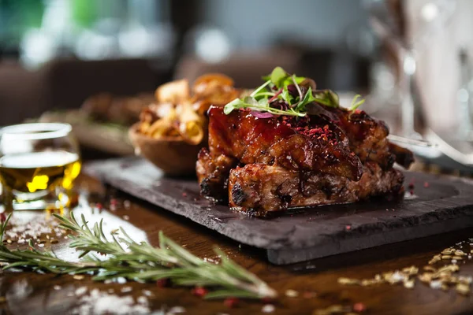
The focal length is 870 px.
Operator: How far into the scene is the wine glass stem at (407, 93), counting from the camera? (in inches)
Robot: 37.3
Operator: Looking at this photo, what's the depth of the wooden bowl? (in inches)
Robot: 29.4
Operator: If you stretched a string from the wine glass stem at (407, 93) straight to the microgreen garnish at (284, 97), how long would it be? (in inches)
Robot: 13.4
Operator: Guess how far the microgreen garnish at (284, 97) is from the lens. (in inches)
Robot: 25.3
